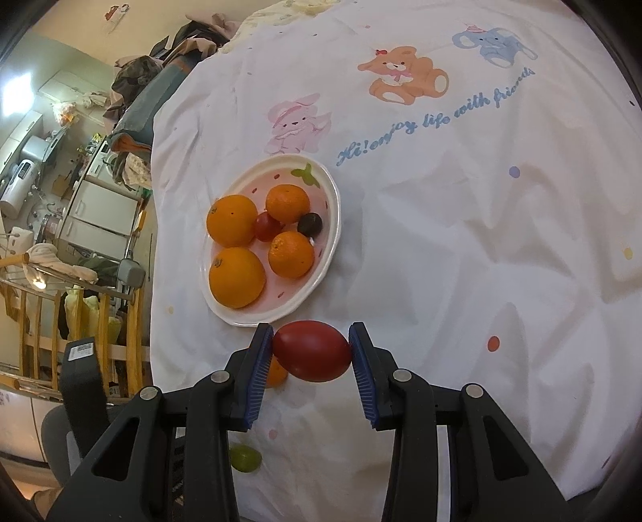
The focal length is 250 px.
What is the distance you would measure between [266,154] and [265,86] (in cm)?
20.0

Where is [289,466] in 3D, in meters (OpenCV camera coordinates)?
(-0.020, 0.176, 0.166)

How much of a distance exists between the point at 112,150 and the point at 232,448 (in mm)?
640

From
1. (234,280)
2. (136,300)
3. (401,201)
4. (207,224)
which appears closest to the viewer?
(401,201)

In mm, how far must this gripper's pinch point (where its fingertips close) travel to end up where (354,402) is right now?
76

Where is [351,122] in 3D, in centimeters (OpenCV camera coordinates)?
(4.6, -16.5, 24.5)

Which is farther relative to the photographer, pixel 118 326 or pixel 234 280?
pixel 118 326

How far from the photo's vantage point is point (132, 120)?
0.388m

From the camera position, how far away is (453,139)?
0.585 ft

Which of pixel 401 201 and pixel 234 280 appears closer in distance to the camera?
pixel 401 201

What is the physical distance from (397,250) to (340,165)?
0.116 meters

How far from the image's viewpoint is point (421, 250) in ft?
0.552

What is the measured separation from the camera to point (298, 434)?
17.5 centimetres

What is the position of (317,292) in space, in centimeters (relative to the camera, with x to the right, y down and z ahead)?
(0.5, 2.3, 22.1)

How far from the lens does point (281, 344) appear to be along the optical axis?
0.372 feet

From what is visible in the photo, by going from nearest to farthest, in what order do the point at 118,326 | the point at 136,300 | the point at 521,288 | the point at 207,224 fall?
the point at 521,288 < the point at 207,224 < the point at 136,300 < the point at 118,326

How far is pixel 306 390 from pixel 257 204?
0.729 ft

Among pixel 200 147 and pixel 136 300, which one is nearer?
pixel 200 147

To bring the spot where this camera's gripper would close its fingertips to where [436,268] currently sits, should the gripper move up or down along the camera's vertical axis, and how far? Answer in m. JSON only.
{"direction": "up", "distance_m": 0.036}

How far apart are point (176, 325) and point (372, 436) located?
27.7cm

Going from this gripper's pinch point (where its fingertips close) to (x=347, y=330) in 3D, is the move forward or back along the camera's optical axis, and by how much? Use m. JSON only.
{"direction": "forward", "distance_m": 0.061}

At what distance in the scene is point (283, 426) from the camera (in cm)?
18.6

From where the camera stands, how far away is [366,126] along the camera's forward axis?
0.232 m

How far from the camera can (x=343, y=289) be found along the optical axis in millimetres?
205

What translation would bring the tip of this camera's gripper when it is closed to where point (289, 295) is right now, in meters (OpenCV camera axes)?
(-0.021, -0.010, 0.104)

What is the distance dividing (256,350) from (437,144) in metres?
0.221

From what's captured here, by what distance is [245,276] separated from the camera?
0.230 meters
